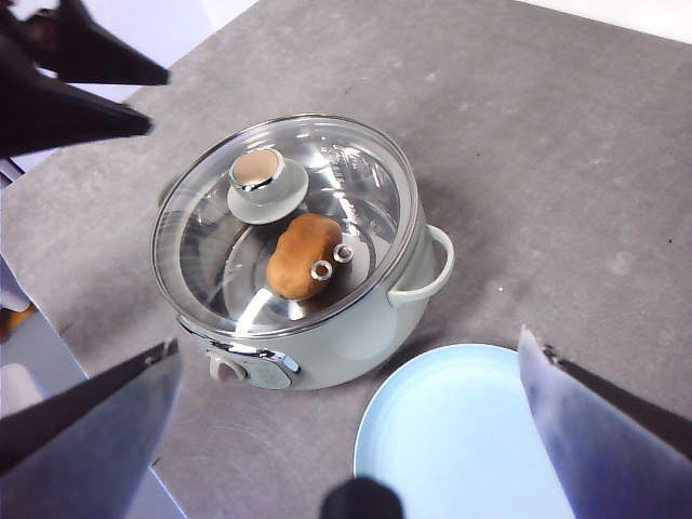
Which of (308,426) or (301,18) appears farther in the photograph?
(301,18)

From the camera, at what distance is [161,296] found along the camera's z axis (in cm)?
57.7

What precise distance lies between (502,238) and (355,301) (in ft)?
0.74

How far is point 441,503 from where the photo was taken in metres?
0.07

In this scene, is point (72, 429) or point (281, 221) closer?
point (72, 429)

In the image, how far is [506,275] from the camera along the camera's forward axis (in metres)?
0.49

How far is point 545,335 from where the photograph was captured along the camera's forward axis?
0.45 metres

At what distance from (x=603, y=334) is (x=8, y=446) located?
0.47m

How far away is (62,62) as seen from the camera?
26.0 centimetres

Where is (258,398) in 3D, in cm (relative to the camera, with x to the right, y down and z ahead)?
(-9.4, 13.9, 48.1)

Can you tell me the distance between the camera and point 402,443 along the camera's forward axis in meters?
0.09

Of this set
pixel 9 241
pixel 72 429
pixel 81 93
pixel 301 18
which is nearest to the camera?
pixel 72 429

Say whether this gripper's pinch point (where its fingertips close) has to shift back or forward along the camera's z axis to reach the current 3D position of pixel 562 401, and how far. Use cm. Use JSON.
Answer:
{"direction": "back", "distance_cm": 4.0}

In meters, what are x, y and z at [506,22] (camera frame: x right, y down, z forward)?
(0.221, -0.343, 0.712)

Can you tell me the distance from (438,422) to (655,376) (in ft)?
1.35

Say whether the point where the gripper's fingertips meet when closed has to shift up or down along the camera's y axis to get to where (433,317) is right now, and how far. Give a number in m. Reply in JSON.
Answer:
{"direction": "down", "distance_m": 0.034}

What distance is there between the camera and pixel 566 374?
9.2 centimetres

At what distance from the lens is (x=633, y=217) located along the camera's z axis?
498mm

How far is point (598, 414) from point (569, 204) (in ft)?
1.59

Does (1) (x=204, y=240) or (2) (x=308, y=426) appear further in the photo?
(1) (x=204, y=240)

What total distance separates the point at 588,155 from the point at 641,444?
54.7 centimetres

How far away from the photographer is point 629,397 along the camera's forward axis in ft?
0.27

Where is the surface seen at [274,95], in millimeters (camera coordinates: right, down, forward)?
(-122, -246, 739)

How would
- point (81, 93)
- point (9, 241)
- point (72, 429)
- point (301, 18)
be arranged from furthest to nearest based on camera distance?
point (301, 18), point (9, 241), point (81, 93), point (72, 429)

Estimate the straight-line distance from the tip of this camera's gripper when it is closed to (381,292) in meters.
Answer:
0.24

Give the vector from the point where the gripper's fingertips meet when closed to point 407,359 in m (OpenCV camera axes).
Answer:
(0.051, 0.072, 0.336)

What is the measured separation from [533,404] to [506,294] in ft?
1.29
